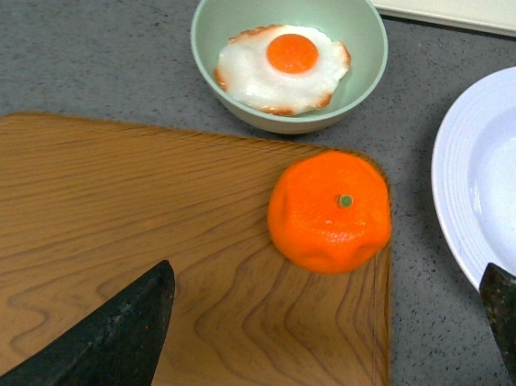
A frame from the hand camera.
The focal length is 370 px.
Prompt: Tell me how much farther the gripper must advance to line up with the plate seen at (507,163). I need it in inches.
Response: 7.3 in.

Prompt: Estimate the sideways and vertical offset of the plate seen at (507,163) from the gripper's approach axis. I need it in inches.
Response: Right 6.3 in, down 1.7 in.

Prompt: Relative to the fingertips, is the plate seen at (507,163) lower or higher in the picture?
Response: Higher.

